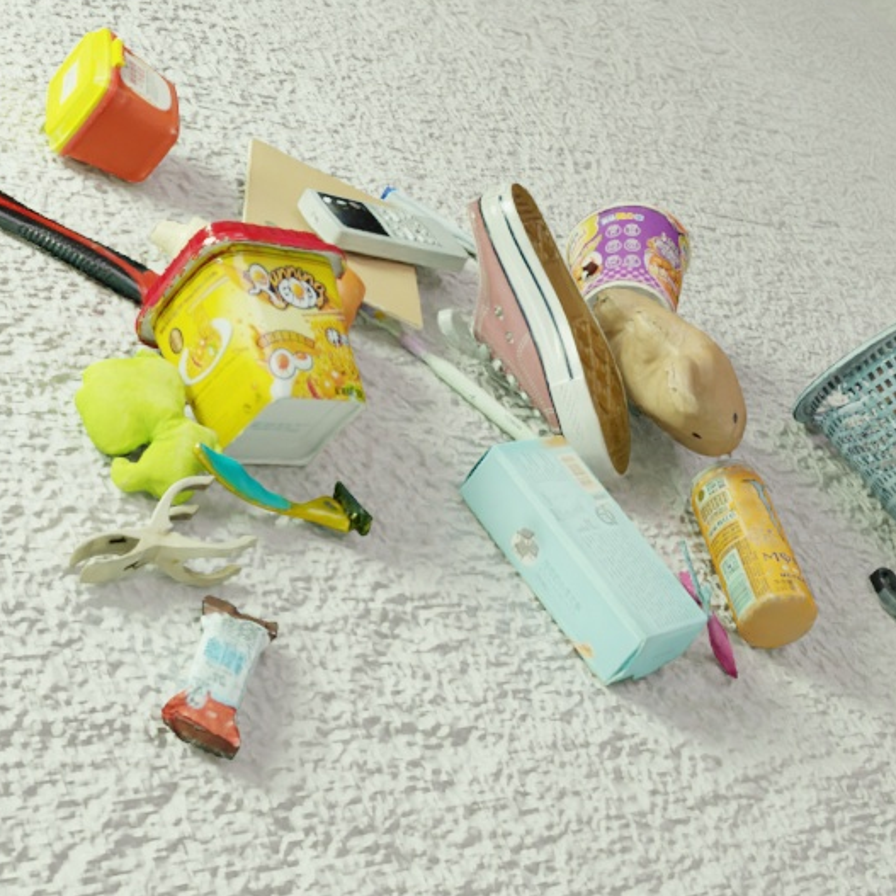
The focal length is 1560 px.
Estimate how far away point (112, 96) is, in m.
1.079
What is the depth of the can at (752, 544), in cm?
115.4
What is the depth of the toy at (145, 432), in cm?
90.7
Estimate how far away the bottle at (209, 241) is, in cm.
107.1
